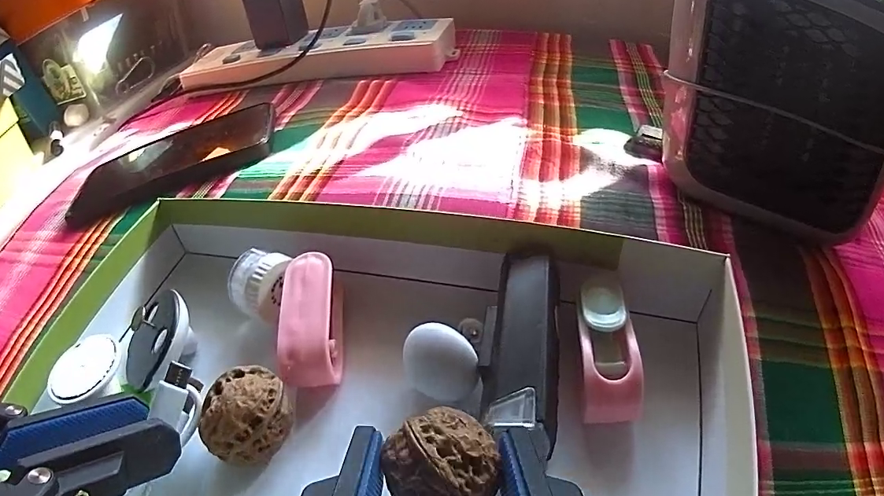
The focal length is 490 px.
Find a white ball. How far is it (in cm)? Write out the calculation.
Position in the image: (441, 361)
Opposite edges: (403, 343), (477, 380)
Size in pixels = sqrt((477 - 403)^2 + (380 - 343)^2) = 83 px
Physical size ≈ 2.6 cm
Depth = focal length * physical size / size in pixels = 490 * 2.6 / 83 = 15.3 cm
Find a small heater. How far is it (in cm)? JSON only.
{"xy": [791, 78], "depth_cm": 13.8}
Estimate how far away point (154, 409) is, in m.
0.139
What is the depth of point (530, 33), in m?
0.395
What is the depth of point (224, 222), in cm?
19.8
